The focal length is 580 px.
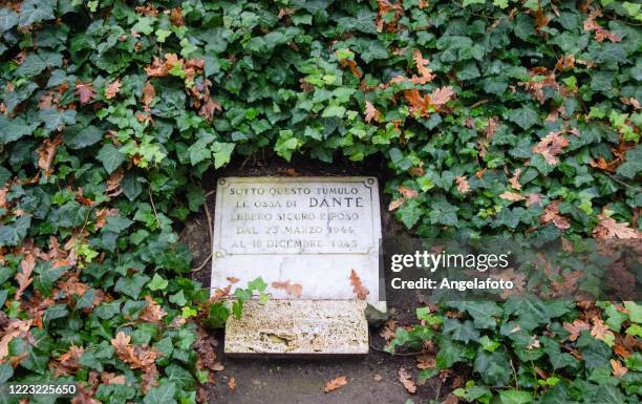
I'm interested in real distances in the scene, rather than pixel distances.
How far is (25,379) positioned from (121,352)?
429 millimetres

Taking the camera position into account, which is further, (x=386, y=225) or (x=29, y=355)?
(x=386, y=225)

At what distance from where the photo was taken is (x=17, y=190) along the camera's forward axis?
3.24 m

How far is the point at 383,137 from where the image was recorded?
11.0 feet

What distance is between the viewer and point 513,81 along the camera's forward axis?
352 centimetres

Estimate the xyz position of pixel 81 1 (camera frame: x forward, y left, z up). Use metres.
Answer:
(3.45, 1.41, 1.18)

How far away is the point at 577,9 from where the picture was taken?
3.63 m

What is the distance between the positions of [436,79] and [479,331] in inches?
58.7

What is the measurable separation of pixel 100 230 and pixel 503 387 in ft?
7.42

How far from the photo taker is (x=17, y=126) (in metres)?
3.29

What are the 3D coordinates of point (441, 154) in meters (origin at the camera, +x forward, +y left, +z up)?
(3.34, -0.69, 0.27)

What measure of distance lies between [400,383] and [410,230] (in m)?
0.87

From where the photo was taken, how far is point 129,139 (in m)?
3.28

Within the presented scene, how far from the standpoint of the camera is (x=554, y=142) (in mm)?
3318

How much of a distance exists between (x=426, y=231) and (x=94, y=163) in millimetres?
1924

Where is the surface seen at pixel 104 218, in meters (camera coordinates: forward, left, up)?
(3.21, 1.19, -0.09)

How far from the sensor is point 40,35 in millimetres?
3436

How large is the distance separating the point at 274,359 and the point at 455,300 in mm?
1032

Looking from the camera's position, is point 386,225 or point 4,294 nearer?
point 4,294

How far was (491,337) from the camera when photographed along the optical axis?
294 cm

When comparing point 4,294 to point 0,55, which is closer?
point 4,294
